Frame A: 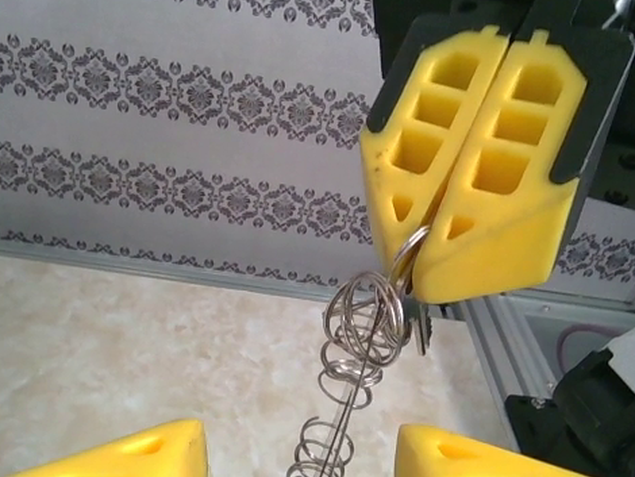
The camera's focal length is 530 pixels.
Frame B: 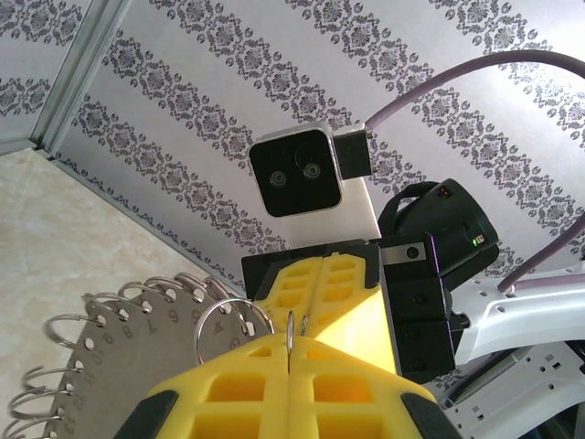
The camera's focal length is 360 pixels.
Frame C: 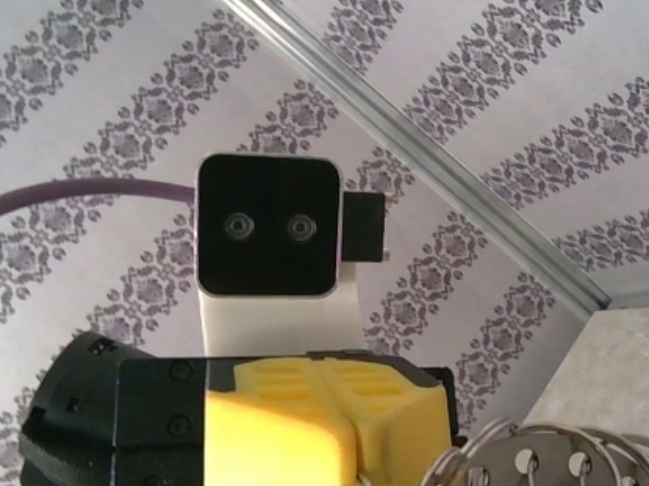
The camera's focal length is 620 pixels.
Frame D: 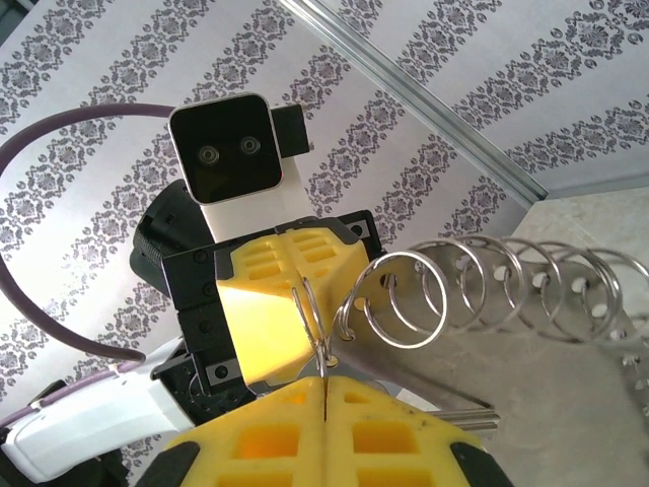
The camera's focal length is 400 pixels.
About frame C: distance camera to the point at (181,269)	77 cm
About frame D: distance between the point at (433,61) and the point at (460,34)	9 cm
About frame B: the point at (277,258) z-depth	19 cm
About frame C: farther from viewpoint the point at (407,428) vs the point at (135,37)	the point at (135,37)
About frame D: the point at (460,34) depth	57 cm
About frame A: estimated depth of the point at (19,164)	66 cm
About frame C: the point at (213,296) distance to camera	18 cm
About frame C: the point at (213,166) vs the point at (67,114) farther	the point at (67,114)
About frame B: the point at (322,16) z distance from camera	57 cm
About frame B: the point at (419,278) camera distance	19 cm
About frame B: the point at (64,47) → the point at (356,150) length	62 cm
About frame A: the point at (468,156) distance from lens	12 cm
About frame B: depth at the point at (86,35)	59 cm
